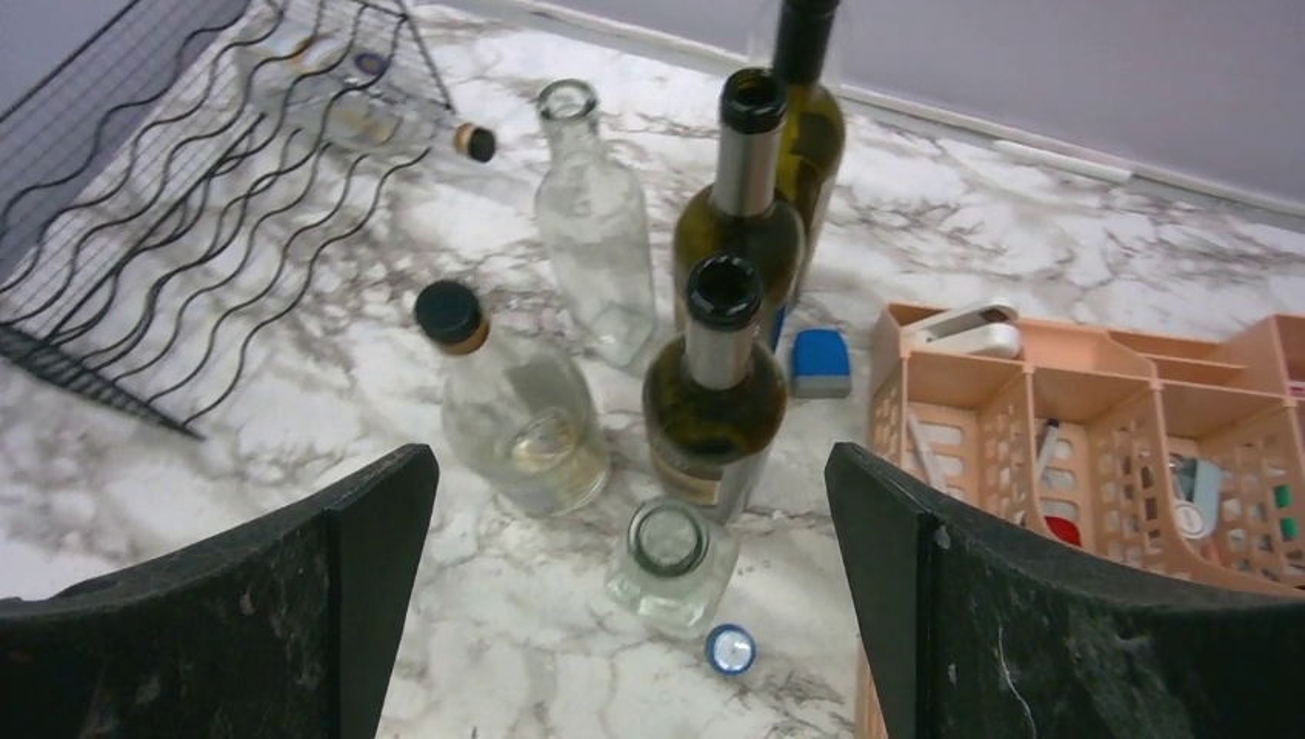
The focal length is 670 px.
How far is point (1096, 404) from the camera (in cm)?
46.9
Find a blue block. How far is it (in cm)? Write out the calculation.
Position in the image: (817, 362)
Edge pixels: (820, 328), (820, 397)
Span in the image = 397 - 328 = 69 px
Actual span ≈ 5.5 cm
Distance = focal length * actual span / span in the image = 670 * 5.5 / 69 = 53.4 cm
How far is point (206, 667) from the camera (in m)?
0.074
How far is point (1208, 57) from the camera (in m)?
0.511
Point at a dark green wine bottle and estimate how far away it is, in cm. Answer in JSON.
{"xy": [813, 130], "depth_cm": 37.2}
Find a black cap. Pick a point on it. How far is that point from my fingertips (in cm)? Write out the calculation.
Where the fingertips would meet: at (632, 458), depth ≈ 14.9 cm
Black cap: at (722, 293), depth ≈ 24.3 cm
Forward = object depth - fingertip depth = 24.3 - 14.9 = 9.4 cm
Right of the fingertips ≈ 2.9 cm
Down from the fingertips ≈ -4.8 cm
Straight-line distance = sqrt(forward^2 + right^2 + down^2) = sqrt(9.4^2 + 2.9^2 + (-4.8)^2) = 10.9 cm
